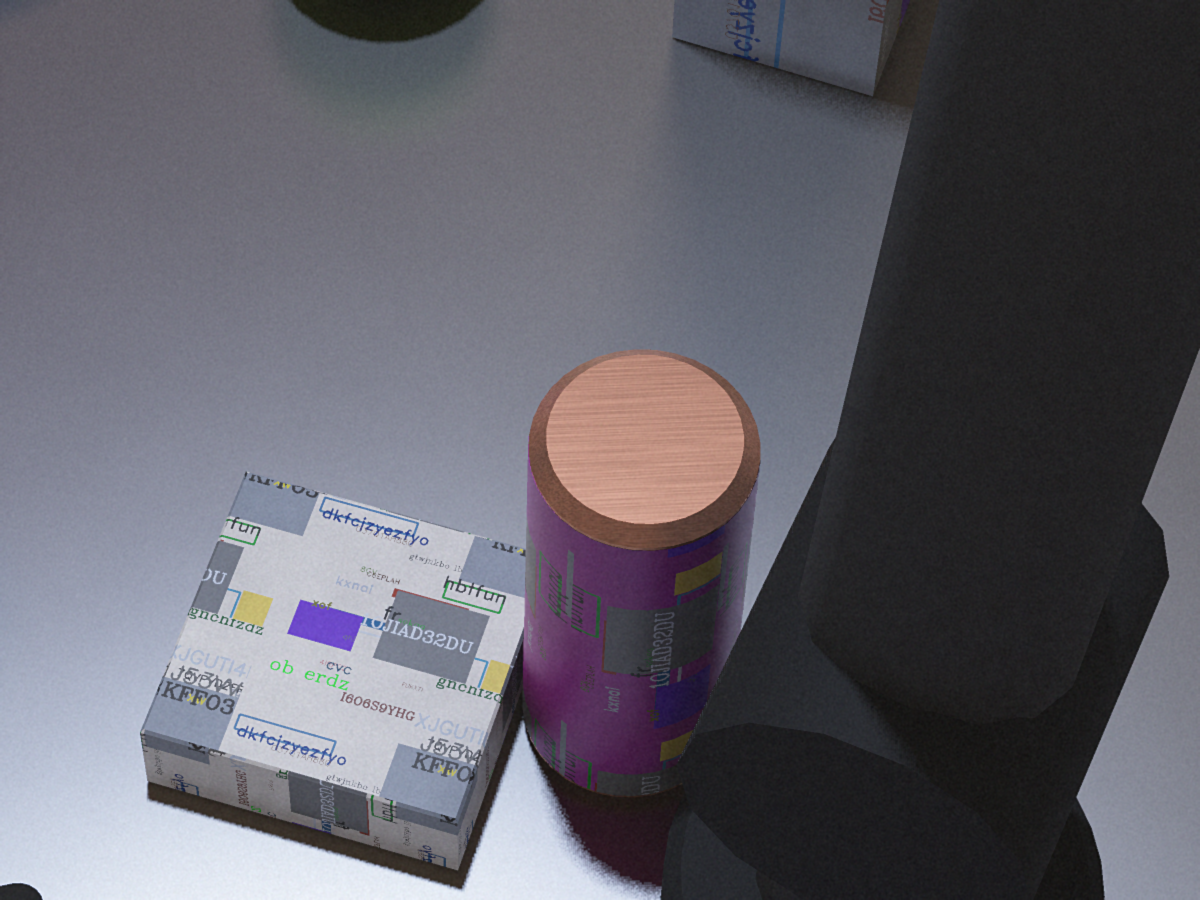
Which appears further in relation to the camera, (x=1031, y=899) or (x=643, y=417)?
(x=643, y=417)

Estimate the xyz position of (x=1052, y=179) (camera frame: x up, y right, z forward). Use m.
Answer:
(0.045, 0.075, 0.684)

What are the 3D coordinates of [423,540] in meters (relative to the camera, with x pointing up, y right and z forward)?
(-0.023, -0.045, 1.042)

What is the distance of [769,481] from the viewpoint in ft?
3.565

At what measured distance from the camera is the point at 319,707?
101.7 centimetres

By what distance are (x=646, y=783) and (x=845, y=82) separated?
0.753 feet

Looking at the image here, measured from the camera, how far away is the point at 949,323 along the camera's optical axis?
733 millimetres

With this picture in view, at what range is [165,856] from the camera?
102.6 cm

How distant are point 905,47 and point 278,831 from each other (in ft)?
0.975

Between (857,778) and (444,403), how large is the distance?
0.885ft

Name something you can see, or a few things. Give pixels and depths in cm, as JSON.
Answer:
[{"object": "can", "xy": [633, 563], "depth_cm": 93.1}]

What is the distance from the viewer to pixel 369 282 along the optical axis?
3.660 ft

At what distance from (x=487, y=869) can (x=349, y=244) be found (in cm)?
19.1

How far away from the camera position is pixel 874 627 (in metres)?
0.833

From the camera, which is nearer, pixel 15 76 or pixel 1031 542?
pixel 1031 542

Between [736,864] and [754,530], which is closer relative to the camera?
[736,864]

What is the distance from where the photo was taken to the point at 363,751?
1011mm

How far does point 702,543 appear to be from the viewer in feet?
3.053
